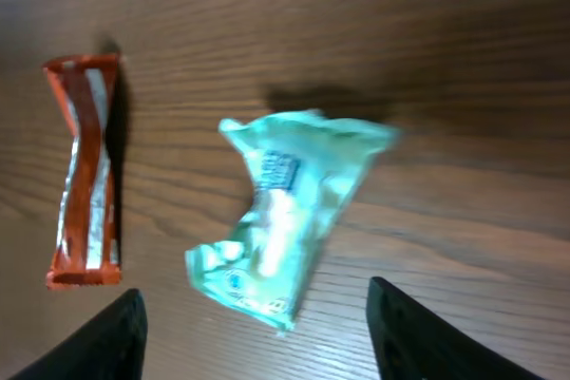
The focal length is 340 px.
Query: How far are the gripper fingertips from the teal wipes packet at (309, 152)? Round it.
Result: around 8 cm
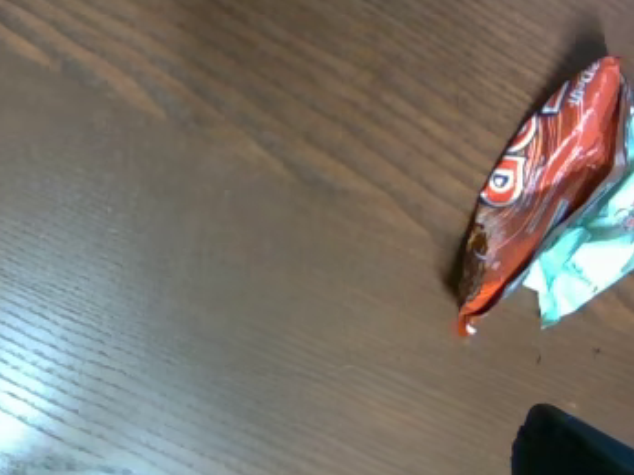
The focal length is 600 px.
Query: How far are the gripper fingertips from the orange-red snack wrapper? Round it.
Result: around 29 cm
